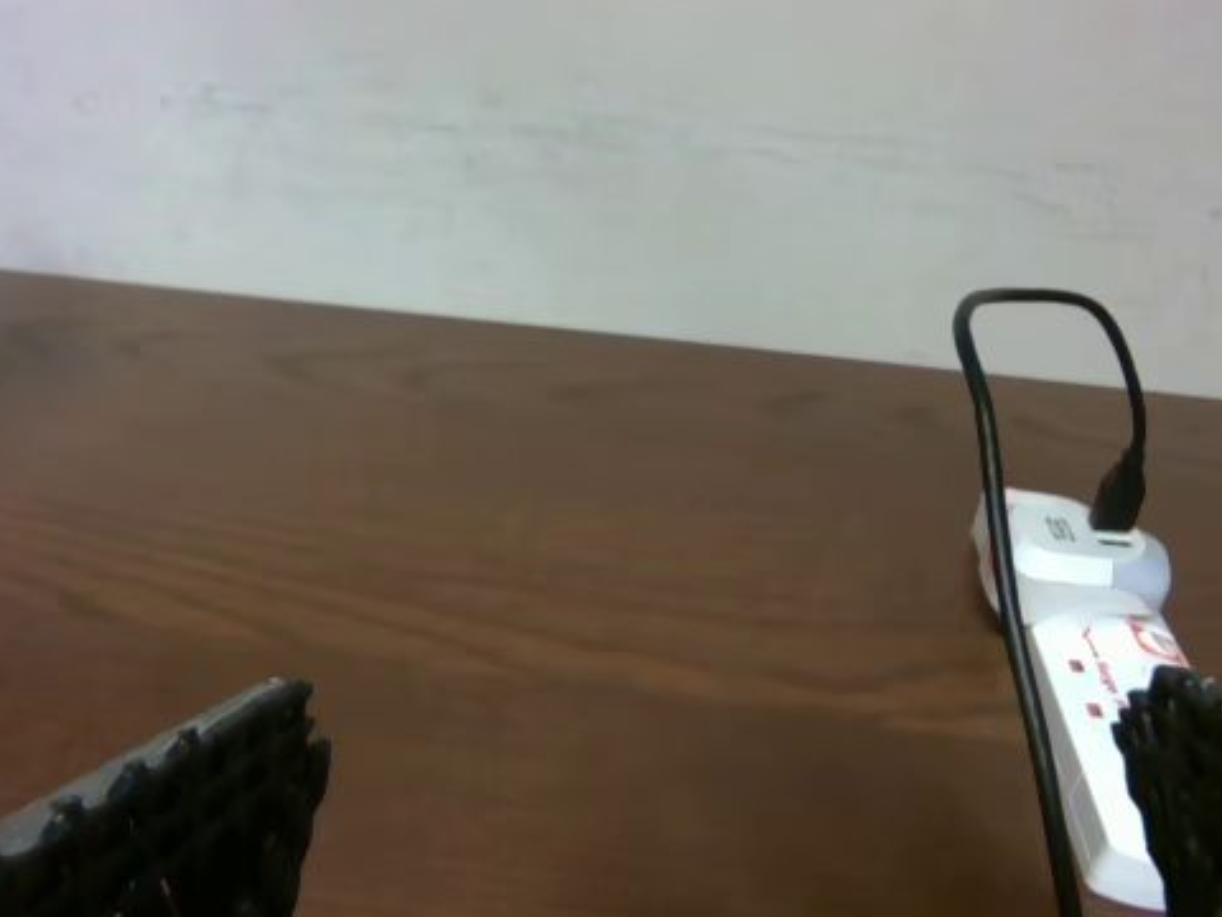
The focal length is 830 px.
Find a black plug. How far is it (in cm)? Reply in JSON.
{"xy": [1113, 510], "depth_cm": 33.1}
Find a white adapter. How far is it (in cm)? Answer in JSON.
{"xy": [1093, 574], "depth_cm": 31.9}
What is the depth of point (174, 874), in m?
0.071
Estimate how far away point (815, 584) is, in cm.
37.7
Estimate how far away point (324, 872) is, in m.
0.247
